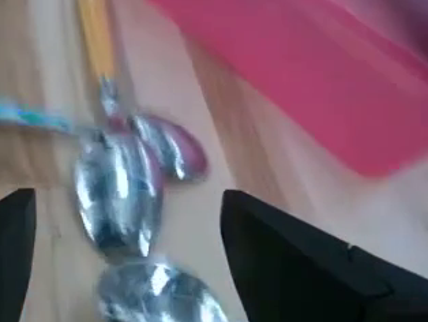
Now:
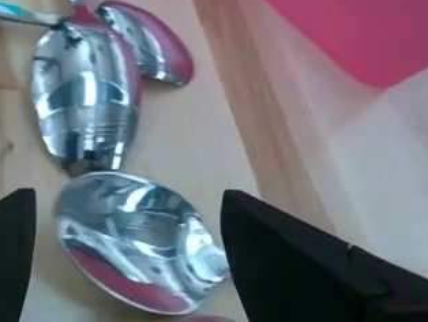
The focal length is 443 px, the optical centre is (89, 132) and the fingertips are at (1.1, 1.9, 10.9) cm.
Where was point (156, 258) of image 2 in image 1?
out of view
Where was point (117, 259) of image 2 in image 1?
out of view
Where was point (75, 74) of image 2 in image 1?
[109, 170]
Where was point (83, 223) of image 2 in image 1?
[122, 304]
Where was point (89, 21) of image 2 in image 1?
[120, 130]
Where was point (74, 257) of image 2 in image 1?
out of view
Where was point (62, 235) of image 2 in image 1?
[104, 313]
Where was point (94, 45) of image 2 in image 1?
[125, 150]
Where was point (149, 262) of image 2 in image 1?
out of view
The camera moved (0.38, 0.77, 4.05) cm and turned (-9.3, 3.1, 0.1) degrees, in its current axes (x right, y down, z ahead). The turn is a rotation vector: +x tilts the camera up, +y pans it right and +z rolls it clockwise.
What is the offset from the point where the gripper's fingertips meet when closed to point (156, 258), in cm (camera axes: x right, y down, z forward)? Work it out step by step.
In image 1: out of view, so can't triangulate
Depth ≈ 12.8 cm
Right of the camera = (x − centre x) × depth / focal length = (156 − 89) × 12.8 / 443 = 1.9 cm
Down from the camera = (y − centre y) × depth / focal length = (258 − 132) × 12.8 / 443 = 3.6 cm
Offset = (right, down, depth) − fingertips = (1.9, 3.6, 12.8) − (1.1, 1.9, 10.9) = (0.8, 1.7, 1.9) cm
Between the fingers? no
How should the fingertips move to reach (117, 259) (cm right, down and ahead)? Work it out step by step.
In image 1: out of view, so can't triangulate
Depth ≈ 12.3 cm
Right of the camera = (x − centre x) × depth / focal length = (117 − 89) × 12.3 / 443 = 0.8 cm
Down from the camera = (y − centre y) × depth / focal length = (259 − 132) × 12.3 / 443 = 3.5 cm
Offset = (right, down, depth) − fingertips = (0.8, 3.5, 12.3) − (1.1, 1.9, 10.9) = (-0.3, 1.6, 1.4) cm
Between the fingers? no
